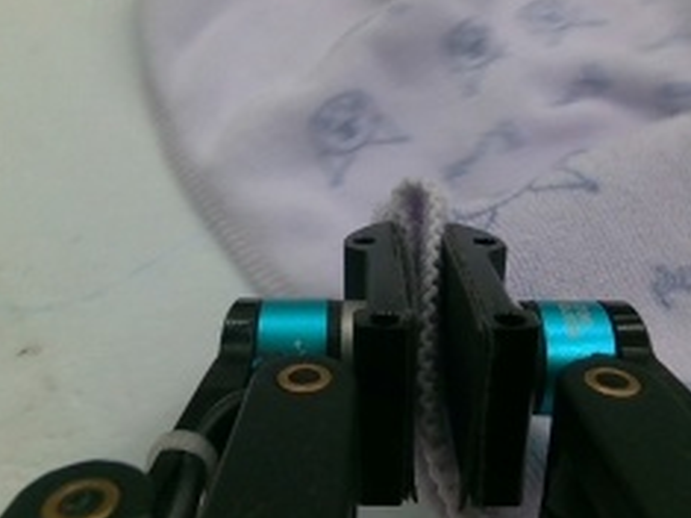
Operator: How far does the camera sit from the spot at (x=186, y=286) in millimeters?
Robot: The spot at (x=186, y=286) sits about 167 millimeters away.
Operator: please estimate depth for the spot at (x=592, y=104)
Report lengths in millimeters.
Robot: About 210 millimeters from the camera.
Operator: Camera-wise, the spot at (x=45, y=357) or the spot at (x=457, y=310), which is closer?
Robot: That's the spot at (x=457, y=310).
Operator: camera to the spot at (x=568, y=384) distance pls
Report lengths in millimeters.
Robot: It's 71 millimeters away.
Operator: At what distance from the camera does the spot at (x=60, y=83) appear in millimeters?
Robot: It's 204 millimeters away.
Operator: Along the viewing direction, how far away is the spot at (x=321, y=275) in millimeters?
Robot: It's roughly 169 millimeters from the lens.
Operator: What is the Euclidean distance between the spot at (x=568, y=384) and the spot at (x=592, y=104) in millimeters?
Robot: About 164 millimeters, straight-line.
